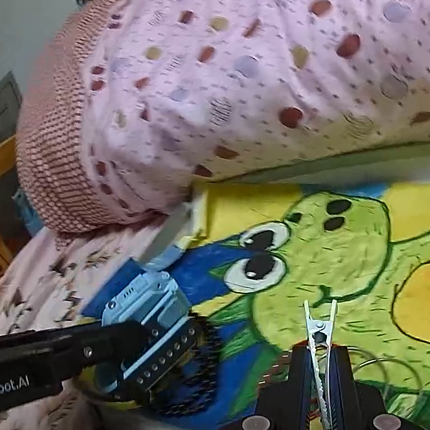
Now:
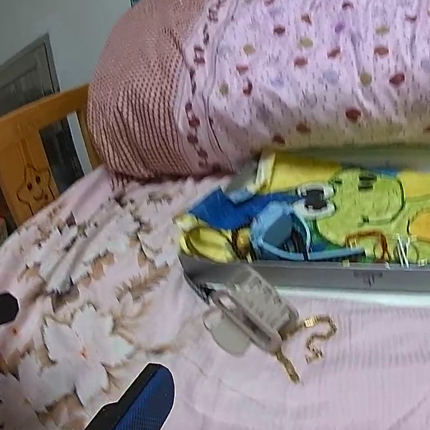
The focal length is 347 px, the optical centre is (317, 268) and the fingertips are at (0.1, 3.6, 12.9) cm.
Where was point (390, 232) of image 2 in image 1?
[361, 321]
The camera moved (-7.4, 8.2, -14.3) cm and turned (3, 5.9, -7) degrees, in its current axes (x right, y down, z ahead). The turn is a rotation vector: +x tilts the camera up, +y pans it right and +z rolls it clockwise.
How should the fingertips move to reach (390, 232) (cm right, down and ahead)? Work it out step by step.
Same point in image 1: (361, 321)
Lens distortion: small
Without the rotation = (361, 321) rotated by (-3, -5.9, 7) degrees = (317, 342)
Parallax in y = 342 - 232 = 110 px
Pixels from centre = 342 - 268 = 74 px
Depth = (focal length · move down - pixels from centre · move ahead) / parallax = (347 · 8.2 - 74 · (-14.3)) / 110 = (2845.4 - (-1058.2)) / 110 = 3903.6 / 110 = 35.5 cm
Right of the camera = (x - centre x) · depth / focal length = (390 - 317) · 35.5 / 347 = 7.5 cm
Down from the camera = (y - centre y) · depth / focal length = (232 - 268) · 35.5 / 347 = -3.7 cm
Offset = (right, down, depth) - fingertips = (7.5, -3.7, 35.5) - (0.1, 3.6, 12.9) = (7.4, -7.3, 22.6) cm
Between the fingers? no
